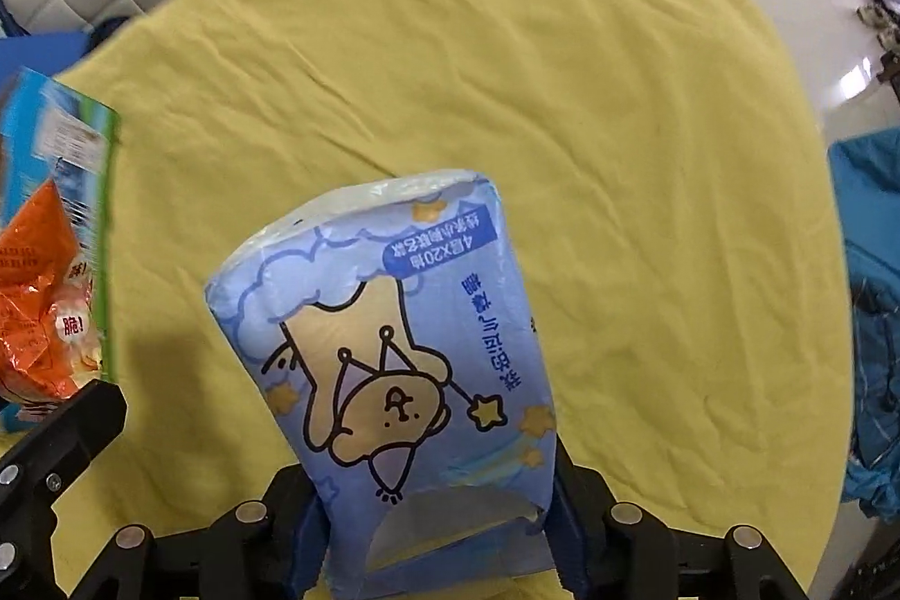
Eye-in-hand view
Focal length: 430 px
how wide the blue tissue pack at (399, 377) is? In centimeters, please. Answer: 5.4 cm
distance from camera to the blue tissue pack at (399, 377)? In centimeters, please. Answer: 7.8 cm
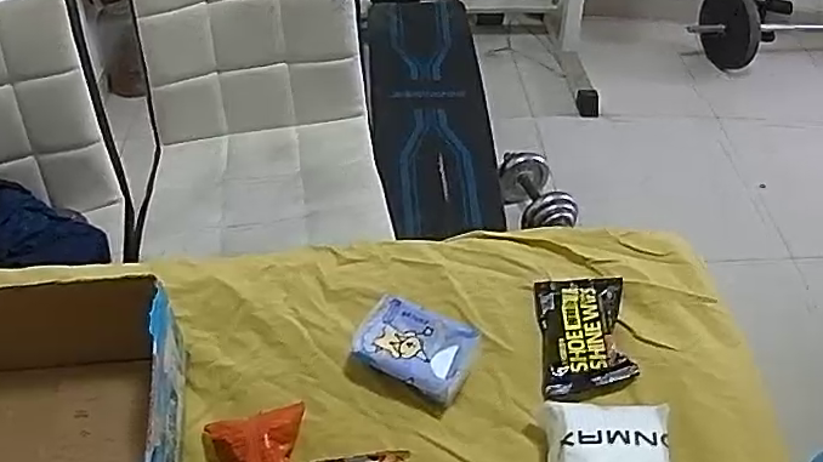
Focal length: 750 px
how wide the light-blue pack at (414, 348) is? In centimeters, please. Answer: 9.8 cm
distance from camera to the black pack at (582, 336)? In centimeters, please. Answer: 64.2 cm
